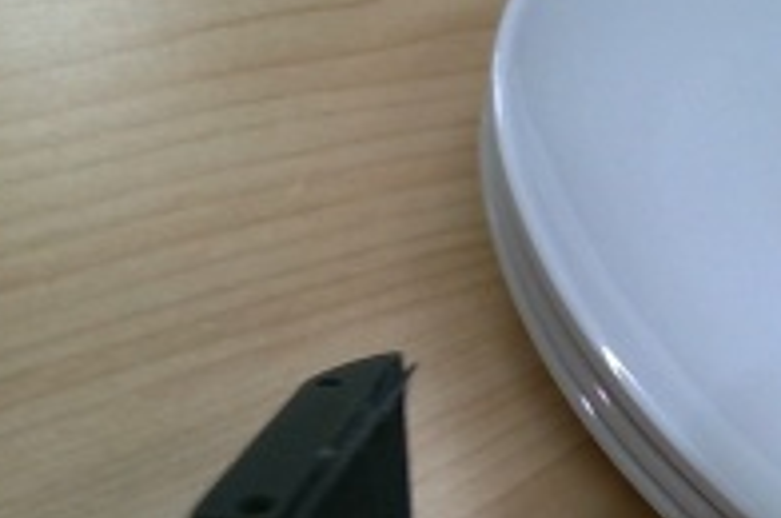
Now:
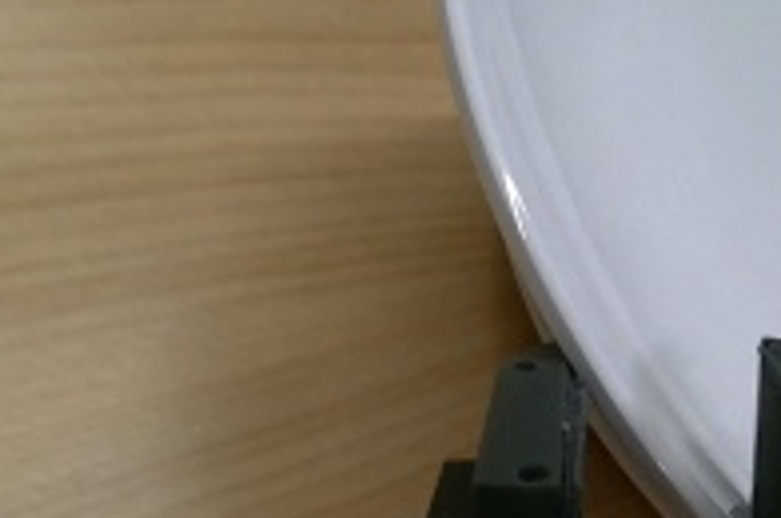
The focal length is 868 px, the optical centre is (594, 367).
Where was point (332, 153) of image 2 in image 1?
[304, 186]
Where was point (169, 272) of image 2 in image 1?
[100, 357]
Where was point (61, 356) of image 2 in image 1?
out of view
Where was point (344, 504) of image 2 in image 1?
out of view
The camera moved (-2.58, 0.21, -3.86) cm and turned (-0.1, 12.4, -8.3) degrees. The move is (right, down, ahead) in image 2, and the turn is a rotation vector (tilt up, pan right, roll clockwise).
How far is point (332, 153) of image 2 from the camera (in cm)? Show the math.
Same point in image 1: (304, 186)
Lens distortion: small
With the camera's turn undone = (304, 186) rotated by (0.1, -12.4, 8.3) degrees = (110, 108)
Shift in x = 110 - 332 = -222 px
Pixels from centre = 110 - 594 = -484 px
Depth = (focal length * move right - pixels from centre * move ahead) / shift = (868 * (-2.58) - (-484) * (-3.86)) / (-222) = (-2239.44 - 1868.24) / (-222) = -4107.68 / (-222) = 18.5 cm
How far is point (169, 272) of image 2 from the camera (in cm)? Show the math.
Same point in image 1: (100, 357)
Lens distortion: small
With the camera's turn undone = (100, 357) rotated by (0.1, -12.4, 8.3) degrees = (-180, 255)
Shift in x = -180 - 169 = -349 px
Pixels from centre = -180 - 594 = -774 px
Depth = (focal length * move right - pixels from centre * move ahead) / shift = (868 * (-2.58) - (-774) * (-3.86)) / (-349) = (-2239.44 - 2987.64) / (-349) = -5227.08 / (-349) = 15.0 cm
